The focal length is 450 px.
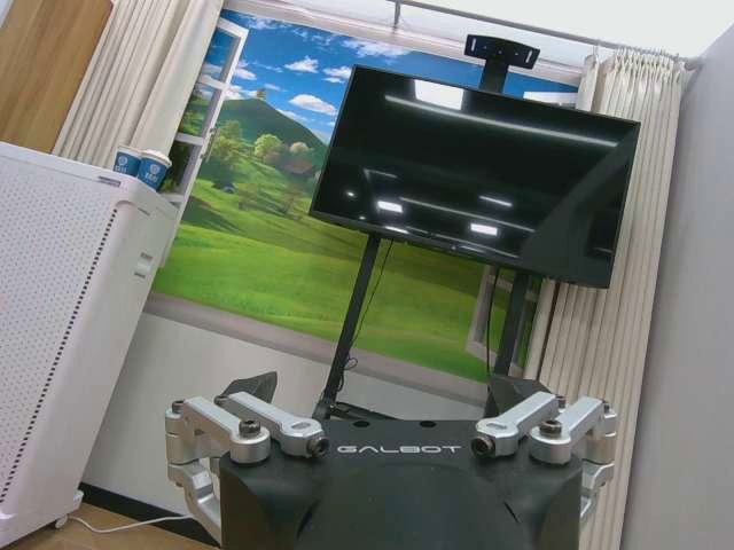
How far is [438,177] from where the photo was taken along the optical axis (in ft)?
4.708

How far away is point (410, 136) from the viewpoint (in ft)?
4.801

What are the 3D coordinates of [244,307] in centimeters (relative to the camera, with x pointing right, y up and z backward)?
(-42.7, -10.9, -163.9)

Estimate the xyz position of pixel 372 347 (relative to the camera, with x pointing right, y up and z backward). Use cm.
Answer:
(3.6, -24.8, -159.6)

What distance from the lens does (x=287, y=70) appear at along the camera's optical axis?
5.910ft

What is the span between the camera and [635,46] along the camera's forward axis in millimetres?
1694

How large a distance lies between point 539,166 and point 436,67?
0.664m

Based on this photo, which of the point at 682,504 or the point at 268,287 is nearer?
the point at 682,504

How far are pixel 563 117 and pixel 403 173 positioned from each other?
54.7cm

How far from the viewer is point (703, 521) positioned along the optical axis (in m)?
1.109

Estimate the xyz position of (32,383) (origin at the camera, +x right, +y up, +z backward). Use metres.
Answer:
(-0.842, -0.270, -1.138)

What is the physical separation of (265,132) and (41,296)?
970mm

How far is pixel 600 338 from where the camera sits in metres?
1.433

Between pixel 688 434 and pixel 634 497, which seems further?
pixel 634 497

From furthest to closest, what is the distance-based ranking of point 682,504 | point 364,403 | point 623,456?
point 364,403 → point 623,456 → point 682,504

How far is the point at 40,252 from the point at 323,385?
93.6cm

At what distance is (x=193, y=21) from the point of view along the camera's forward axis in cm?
171.2

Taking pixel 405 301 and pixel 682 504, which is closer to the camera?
pixel 682 504

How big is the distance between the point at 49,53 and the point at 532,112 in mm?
1622

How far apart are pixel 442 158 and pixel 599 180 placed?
1.614ft

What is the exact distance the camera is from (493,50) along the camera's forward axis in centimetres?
156.3

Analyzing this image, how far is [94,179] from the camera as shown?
4.028ft

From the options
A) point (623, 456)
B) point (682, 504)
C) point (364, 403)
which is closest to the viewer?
point (682, 504)
